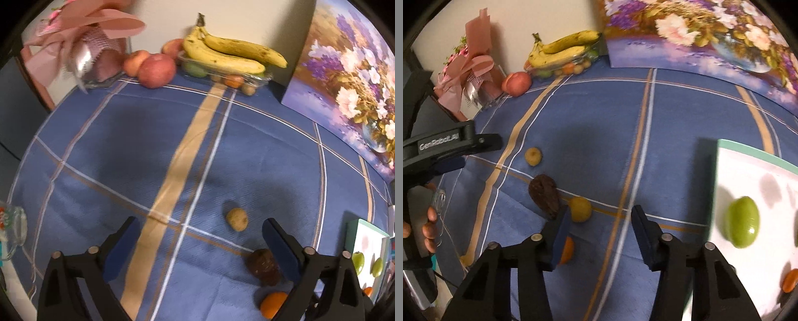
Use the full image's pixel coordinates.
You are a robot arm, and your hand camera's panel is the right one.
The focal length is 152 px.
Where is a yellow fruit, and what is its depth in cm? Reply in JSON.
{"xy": [580, 208], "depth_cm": 14.6}
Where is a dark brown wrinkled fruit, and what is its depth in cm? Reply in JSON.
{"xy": [545, 195], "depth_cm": 15.7}
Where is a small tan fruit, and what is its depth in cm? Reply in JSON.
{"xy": [533, 156], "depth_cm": 19.9}
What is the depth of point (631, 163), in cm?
17.2
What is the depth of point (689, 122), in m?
0.174
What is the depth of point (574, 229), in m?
0.154
